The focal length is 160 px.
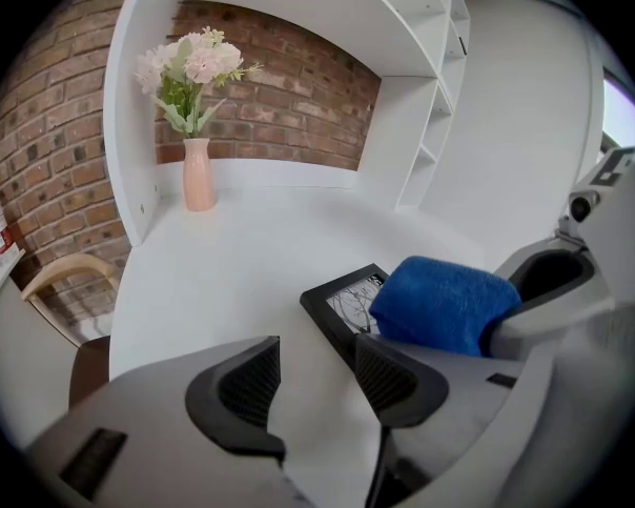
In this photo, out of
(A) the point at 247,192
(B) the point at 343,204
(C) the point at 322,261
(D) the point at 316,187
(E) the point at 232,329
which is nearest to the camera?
(E) the point at 232,329

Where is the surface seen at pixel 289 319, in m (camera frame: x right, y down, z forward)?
(-0.024, 0.057, 0.132)

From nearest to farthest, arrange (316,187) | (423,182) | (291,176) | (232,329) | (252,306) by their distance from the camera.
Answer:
(232,329)
(252,306)
(291,176)
(316,187)
(423,182)

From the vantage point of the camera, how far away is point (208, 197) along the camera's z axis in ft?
0.85

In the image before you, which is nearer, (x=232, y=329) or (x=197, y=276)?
(x=232, y=329)

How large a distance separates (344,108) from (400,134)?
253mm

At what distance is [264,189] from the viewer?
0.41 m

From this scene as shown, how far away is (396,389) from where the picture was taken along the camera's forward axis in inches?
2.32

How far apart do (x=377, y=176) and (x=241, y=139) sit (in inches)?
19.95

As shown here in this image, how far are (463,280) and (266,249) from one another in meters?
0.20

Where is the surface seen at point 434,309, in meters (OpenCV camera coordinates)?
(0.060, 0.029, 0.068)

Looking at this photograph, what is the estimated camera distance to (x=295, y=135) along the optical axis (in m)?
0.48

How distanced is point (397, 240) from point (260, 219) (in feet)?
0.92

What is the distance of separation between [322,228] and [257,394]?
0.830 feet

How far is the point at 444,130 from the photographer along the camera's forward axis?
0.48 metres

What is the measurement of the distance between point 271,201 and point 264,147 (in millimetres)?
256

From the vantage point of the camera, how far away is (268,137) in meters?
0.43

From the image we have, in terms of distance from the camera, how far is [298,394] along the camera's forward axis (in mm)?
85

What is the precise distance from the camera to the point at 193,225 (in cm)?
21.6

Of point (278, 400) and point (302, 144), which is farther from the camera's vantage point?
point (302, 144)

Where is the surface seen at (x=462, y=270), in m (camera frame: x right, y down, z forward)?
(0.085, 0.010, 0.075)

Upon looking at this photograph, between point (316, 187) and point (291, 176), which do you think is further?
point (316, 187)

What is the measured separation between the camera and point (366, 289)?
167mm
